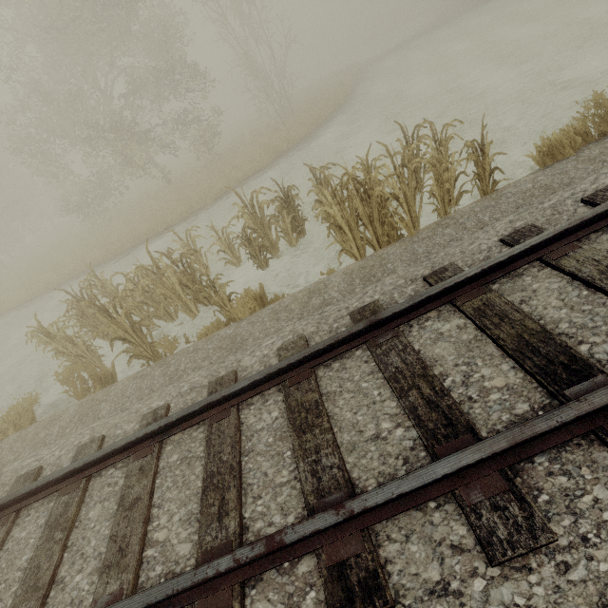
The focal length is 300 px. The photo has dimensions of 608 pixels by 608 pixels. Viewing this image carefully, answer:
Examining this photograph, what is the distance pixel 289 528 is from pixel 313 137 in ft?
59.2

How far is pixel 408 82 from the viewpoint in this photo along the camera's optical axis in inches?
688

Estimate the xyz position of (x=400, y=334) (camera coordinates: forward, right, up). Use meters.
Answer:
(3.15, 1.00, -0.32)

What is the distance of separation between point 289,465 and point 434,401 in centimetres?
137

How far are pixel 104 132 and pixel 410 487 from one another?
68.6 ft

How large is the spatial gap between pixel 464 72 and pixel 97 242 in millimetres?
20175

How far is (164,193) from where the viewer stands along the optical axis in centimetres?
2103

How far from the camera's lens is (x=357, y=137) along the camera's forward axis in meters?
13.2

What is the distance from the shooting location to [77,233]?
24375 millimetres

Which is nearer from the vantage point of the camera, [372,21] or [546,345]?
[546,345]

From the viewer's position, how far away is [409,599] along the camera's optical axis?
5.82 feet

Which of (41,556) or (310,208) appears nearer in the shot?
(41,556)

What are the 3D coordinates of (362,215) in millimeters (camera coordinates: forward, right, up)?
(5438, 1045, 1589)

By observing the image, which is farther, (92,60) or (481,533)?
(92,60)

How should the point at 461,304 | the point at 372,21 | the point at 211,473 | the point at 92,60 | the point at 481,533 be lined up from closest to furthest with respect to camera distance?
the point at 481,533
the point at 211,473
the point at 461,304
the point at 92,60
the point at 372,21

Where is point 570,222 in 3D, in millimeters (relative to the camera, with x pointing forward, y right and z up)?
(3068, 2690, 820)

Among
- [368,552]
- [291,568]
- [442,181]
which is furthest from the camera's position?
[442,181]

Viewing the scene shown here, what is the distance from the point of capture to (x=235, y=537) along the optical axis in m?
2.38

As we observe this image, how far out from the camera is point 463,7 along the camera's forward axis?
31.3m

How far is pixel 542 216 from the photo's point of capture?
12.0 ft

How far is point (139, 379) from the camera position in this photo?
498 centimetres
